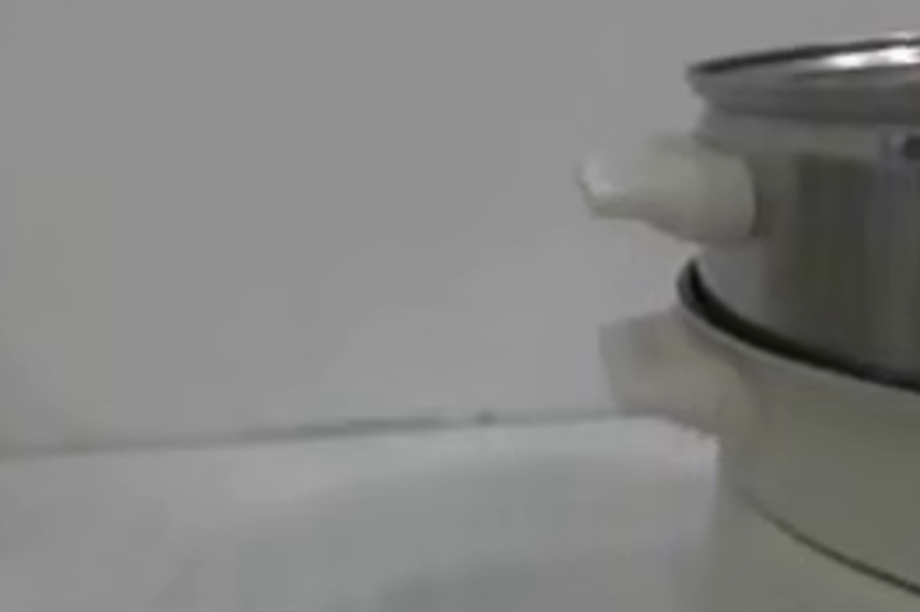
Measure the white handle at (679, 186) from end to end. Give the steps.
True span ~ 5.3 cm
Endpoints: (589, 160), (754, 208)
Span in the image = sqrt((754 - 589)**2 + (208 - 160)**2) = 172 px
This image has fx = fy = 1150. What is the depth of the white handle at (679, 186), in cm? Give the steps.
Distance from the camera = focal length * true span / span in the image = 1150 * 5.3 / 172 = 35.4 cm
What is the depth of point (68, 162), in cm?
66.9
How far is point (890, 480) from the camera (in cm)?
29.9
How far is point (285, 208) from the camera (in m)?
0.67
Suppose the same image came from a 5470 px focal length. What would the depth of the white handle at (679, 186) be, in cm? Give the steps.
Distance from the camera = focal length * true span / span in the image = 5470 * 5.3 / 172 = 168.6 cm
